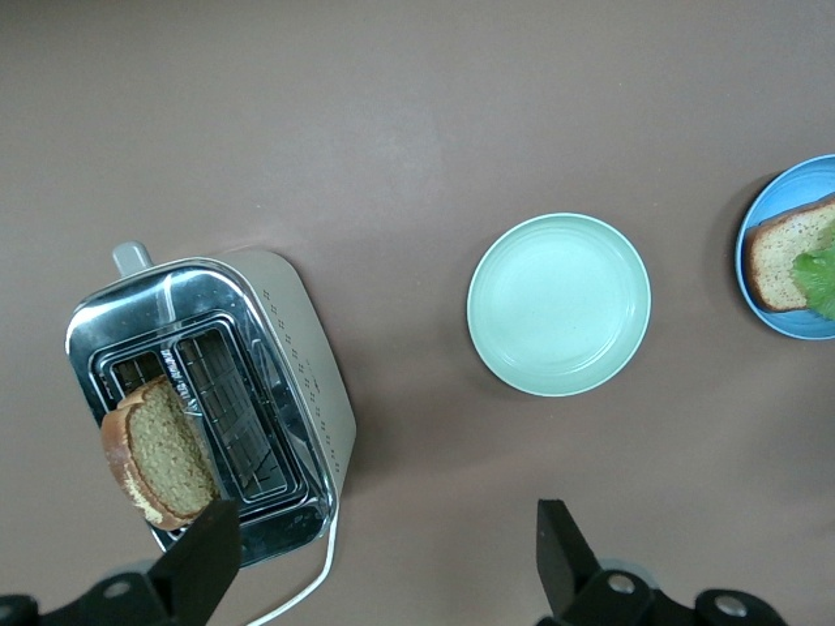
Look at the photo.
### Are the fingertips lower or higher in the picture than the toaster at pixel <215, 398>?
lower

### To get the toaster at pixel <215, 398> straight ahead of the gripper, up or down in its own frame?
down

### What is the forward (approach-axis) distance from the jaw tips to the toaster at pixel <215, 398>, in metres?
0.229

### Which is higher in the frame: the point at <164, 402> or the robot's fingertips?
the point at <164, 402>

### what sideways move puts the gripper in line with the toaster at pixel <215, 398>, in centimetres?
left 15.1

